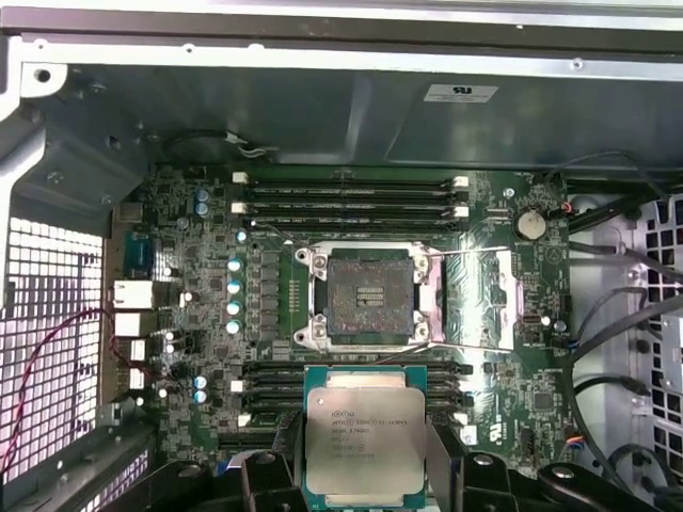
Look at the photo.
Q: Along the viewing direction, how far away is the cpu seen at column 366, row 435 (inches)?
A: ~5.9 in
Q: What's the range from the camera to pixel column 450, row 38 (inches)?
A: ~5.8 in
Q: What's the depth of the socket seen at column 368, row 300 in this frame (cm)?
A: ~29.0 cm
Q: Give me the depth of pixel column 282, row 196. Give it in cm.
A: ~29.2 cm
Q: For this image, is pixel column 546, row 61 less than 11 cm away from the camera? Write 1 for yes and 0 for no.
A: 0
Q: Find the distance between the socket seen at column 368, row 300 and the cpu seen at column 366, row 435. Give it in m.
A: ~0.145 m
